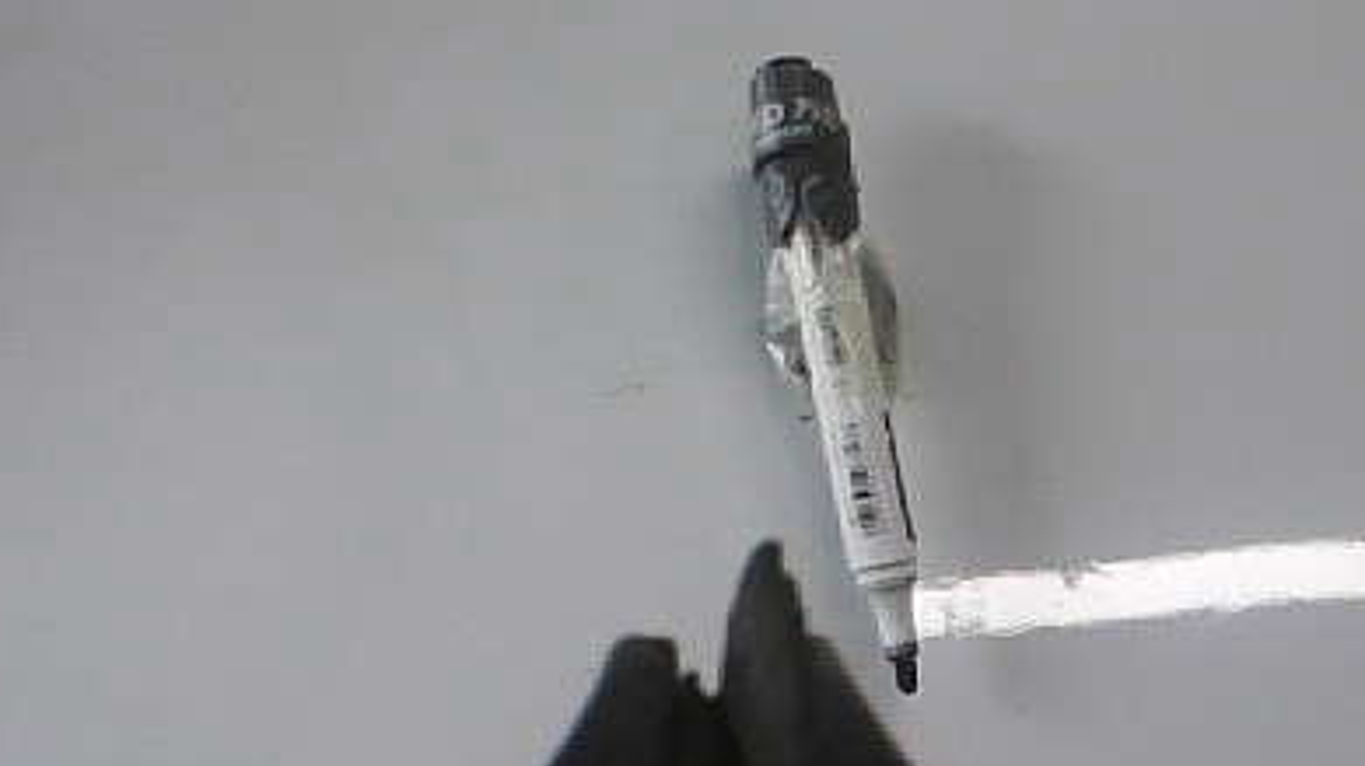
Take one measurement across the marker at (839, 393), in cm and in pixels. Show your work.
Physical size ~ 12.3 cm
Edge pixels: (786, 62), (879, 635)
Size in pixels = sqrt((879 - 786)**2 + (635 - 62)**2) = 580 px
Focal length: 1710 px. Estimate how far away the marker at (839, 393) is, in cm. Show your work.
Distance = focal length * physical size / size in pixels = 1710 * 12.3 / 580 = 36.3 cm
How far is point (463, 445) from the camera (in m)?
0.381
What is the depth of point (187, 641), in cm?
37.4
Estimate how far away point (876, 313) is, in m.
0.370
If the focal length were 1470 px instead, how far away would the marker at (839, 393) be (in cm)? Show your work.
Distance = focal length * physical size / size in pixels = 1470 * 12.3 / 580 = 31.2 cm
